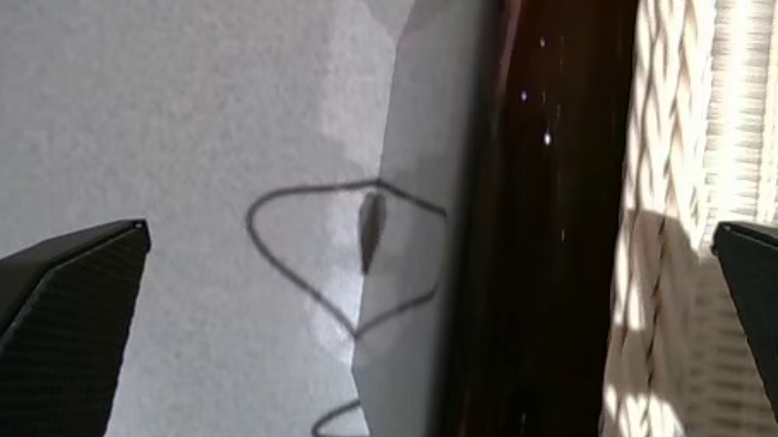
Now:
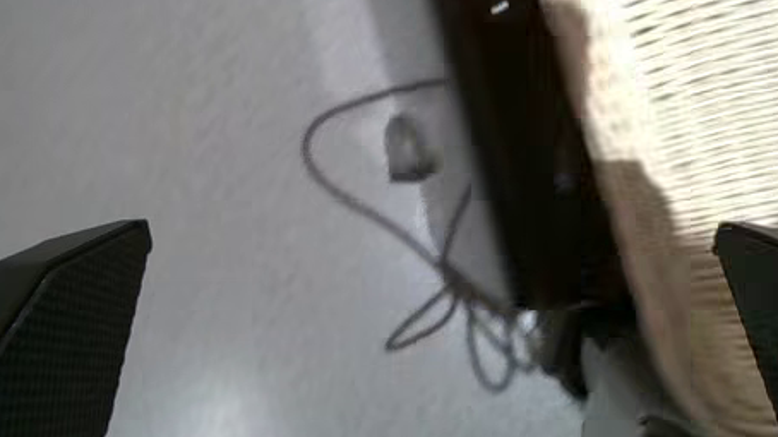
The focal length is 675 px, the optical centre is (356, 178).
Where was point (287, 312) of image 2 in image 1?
[171, 368]
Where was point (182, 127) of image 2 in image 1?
[151, 132]
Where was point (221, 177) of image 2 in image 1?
[168, 200]
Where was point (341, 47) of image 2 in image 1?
[346, 124]
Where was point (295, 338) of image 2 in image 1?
[167, 399]
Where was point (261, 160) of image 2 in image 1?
[215, 201]
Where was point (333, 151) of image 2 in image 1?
[292, 224]
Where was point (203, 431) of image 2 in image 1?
out of view
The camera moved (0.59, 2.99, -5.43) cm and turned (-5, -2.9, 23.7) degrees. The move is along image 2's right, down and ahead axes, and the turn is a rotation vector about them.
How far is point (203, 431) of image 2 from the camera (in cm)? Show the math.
Same point in image 1: out of view, so can't triangulate
Depth ≈ 68.5 cm
